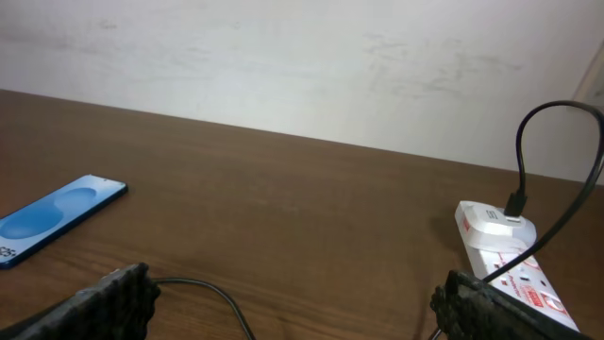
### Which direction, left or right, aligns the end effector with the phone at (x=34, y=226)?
Left.

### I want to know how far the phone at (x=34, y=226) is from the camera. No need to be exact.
34 cm.

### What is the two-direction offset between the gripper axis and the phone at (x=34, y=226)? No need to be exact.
Left by 30 cm, down by 13 cm.

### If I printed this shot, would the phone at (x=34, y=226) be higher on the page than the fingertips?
Yes.

